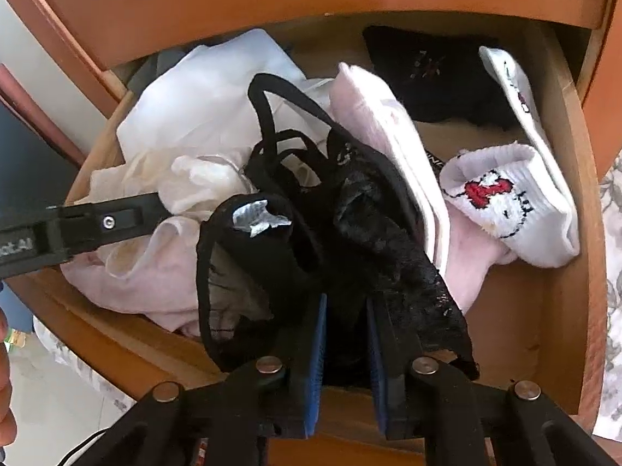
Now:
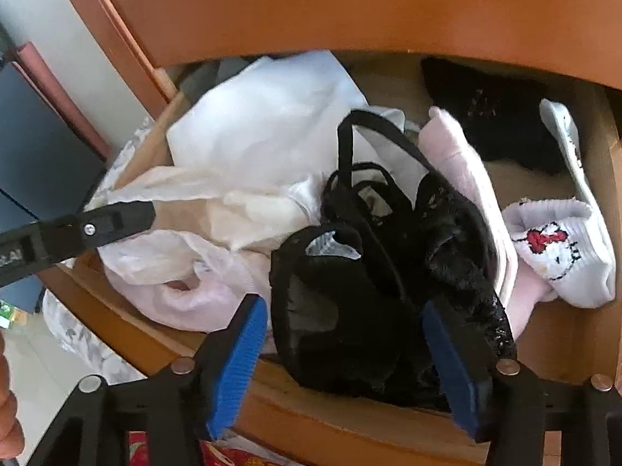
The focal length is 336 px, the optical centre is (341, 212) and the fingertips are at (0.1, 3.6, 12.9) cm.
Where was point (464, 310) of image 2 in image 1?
[389, 277]
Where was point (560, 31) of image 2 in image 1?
out of view
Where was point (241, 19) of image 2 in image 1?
[167, 10]
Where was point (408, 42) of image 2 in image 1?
[321, 5]
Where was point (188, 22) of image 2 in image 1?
[123, 21]
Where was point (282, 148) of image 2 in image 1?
[217, 130]
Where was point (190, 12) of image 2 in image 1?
[123, 11]
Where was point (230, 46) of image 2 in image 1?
[161, 38]
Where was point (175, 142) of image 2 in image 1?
[124, 139]
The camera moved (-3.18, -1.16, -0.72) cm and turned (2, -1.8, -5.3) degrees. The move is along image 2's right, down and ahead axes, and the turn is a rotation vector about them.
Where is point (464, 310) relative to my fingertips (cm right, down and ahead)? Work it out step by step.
Match in image 1: (389, 277)
Lens distortion: too large to triangulate
Depth ≈ 12.8 cm
Right of the camera ≈ 5.1 cm
Down from the camera ≈ 4.1 cm
From the fingertips = (right, down, depth) − fingertips = (5.1, 4.1, 12.8) − (0.1, 3.6, 12.9) = (5.0, 0.5, -0.1) cm
Is that point where the fingertips would close? maybe
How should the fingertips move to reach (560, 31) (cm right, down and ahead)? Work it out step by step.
Match in image 1: out of view, so can't triangulate
Depth ≈ 12.3 cm
Right of the camera ≈ 10.9 cm
Down from the camera ≈ -9.0 cm
From the fingertips = (right, down, depth) − fingertips = (10.9, -9.0, 12.3) − (0.1, 3.6, 12.9) = (10.8, -12.6, -0.6) cm
Is that point where the fingertips would close? no
